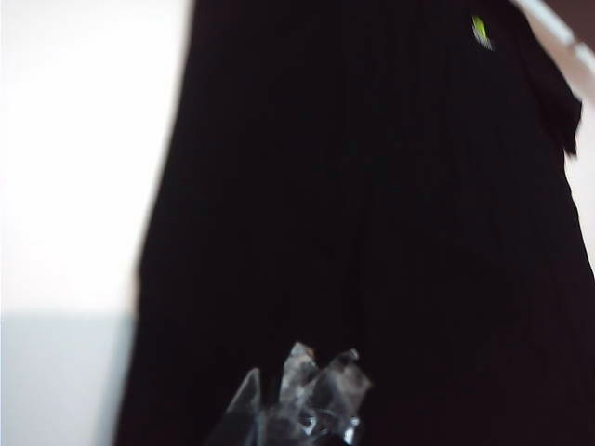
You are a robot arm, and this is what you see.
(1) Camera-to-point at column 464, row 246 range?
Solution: Somewhere near 33.1 cm.
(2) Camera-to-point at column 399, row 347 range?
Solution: Somewhere near 25.7 cm.
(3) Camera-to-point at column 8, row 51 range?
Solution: Somewhere near 18.2 cm.
